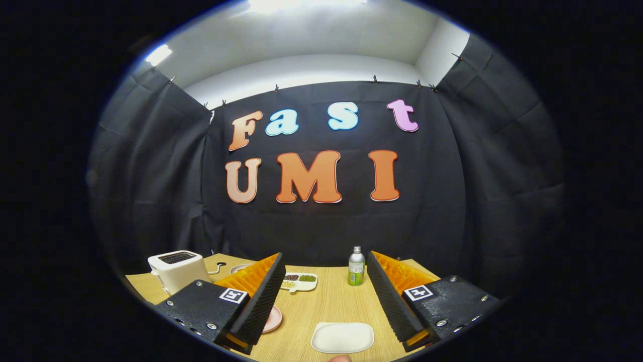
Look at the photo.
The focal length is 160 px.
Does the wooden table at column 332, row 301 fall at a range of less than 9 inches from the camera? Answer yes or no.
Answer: no
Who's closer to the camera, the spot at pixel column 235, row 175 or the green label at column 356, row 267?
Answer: the green label at column 356, row 267
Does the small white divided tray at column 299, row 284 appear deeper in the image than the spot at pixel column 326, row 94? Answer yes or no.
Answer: no
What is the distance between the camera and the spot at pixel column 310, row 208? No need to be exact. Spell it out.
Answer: thirty-five inches
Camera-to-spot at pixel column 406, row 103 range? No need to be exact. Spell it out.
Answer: thirty-seven inches
